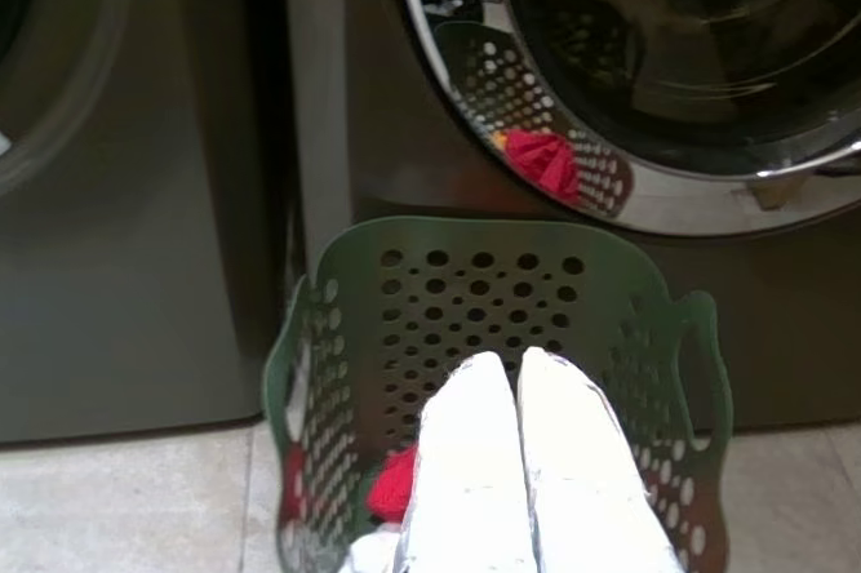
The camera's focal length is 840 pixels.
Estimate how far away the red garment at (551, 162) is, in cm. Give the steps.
True size ≈ 7.0 cm
Opposite edges: (506, 131), (577, 179)
Apparent size = √((577 - 506)² + (179 - 131)²) = 86 px
Distance = focal length · true size / apparent size = 840 · 7.0 / 86 = 68.4 cm
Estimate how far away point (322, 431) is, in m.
0.66
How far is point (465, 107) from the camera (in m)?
0.62
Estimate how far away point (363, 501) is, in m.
0.84
